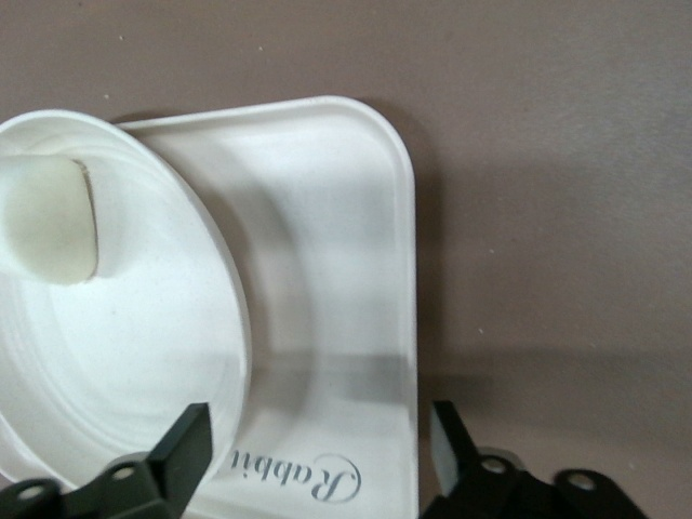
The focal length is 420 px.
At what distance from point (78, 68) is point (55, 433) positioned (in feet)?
0.72

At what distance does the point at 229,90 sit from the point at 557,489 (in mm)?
186

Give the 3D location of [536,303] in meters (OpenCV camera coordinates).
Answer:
(0.070, 0.016, 0.156)

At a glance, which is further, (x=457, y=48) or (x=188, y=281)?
(x=188, y=281)

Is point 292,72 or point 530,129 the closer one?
point 530,129

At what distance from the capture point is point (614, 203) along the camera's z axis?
14.1 cm

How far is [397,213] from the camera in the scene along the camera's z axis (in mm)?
164

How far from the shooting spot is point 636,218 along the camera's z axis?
139 mm

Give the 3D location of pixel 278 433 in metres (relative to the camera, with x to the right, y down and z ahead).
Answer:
(-0.034, 0.084, 0.204)

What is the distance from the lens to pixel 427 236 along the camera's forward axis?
16.5 centimetres

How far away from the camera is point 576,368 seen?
0.15 metres

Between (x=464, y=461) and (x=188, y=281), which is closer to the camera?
(x=464, y=461)

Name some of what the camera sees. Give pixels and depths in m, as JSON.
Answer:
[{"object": "bun", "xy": [49, 222], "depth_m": 0.196}, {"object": "tray", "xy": [335, 249], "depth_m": 0.176}]

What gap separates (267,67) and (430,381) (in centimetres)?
14.9

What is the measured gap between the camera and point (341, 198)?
0.560 feet

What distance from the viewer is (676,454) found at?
0.15 m

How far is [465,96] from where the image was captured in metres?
0.15

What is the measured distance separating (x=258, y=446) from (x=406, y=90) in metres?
0.18
